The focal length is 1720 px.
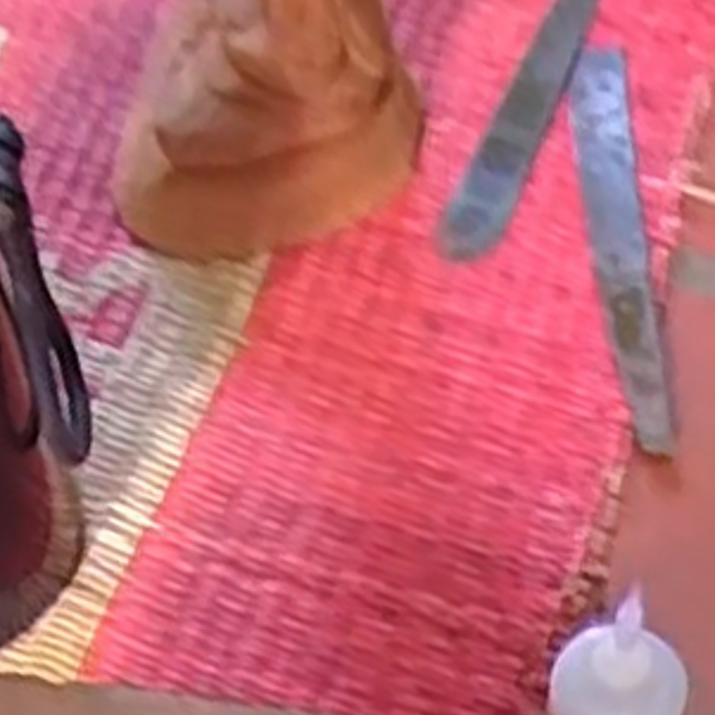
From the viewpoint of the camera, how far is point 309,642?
50.1cm

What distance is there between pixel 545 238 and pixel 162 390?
138mm

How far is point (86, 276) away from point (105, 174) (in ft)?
0.143

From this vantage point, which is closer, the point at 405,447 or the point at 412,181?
the point at 405,447

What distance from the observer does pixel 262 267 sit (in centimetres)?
57.8

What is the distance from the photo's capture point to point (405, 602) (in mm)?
506

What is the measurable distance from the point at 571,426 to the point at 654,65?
0.154m

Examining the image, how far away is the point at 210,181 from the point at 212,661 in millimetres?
161

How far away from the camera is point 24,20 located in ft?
2.101

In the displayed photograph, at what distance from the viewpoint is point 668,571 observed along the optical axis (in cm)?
51.6

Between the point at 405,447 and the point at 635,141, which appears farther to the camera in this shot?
the point at 635,141

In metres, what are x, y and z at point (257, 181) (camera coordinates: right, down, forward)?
(-0.032, -0.057, 0.571)

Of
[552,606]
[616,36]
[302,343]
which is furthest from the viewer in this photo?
[616,36]

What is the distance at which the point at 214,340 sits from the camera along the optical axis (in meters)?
0.562

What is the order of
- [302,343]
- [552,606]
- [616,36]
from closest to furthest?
[552,606] < [302,343] < [616,36]

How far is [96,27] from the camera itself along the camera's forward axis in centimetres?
64.1

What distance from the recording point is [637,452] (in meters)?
0.532

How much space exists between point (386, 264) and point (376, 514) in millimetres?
97

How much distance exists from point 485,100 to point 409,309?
96 millimetres

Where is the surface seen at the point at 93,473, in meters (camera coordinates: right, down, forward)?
(-0.080, 0.036, 0.533)

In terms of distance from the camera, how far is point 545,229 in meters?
0.585

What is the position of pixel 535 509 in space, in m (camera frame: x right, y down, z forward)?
(0.054, 0.046, 0.523)
